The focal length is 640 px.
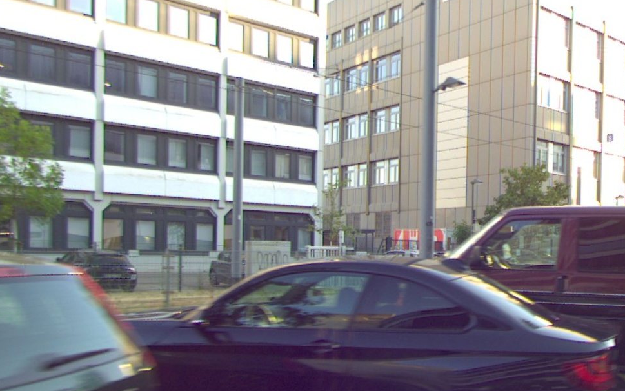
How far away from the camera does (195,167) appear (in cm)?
3886

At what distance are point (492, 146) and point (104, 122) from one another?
91.5 feet

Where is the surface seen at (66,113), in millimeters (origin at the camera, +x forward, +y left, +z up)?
(30774, 10712, 3370)

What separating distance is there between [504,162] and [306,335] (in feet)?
148

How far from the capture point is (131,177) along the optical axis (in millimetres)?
32065

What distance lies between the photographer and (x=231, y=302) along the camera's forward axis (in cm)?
432

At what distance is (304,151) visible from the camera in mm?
37710

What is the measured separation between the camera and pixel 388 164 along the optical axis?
58.7 metres

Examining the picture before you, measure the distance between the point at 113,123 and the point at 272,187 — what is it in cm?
845

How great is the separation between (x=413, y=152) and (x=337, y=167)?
1210 cm

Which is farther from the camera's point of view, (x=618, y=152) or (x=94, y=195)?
(x=618, y=152)

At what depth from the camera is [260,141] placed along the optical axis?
36.0 metres

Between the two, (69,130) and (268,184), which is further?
(268,184)

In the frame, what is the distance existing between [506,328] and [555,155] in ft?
158

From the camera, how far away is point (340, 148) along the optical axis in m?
64.6

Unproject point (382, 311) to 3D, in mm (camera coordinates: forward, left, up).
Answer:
(4678, -522, -825)

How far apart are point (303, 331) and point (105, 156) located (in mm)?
33811

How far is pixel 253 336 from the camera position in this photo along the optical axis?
13.3 ft

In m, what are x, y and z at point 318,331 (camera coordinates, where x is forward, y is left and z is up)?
(3.99, -0.04, -0.82)

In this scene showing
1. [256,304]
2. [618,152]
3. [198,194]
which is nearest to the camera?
[256,304]

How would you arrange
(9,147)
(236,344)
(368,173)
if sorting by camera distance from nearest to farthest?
1. (236,344)
2. (9,147)
3. (368,173)

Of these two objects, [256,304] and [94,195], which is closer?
[256,304]

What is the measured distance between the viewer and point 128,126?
1281 inches
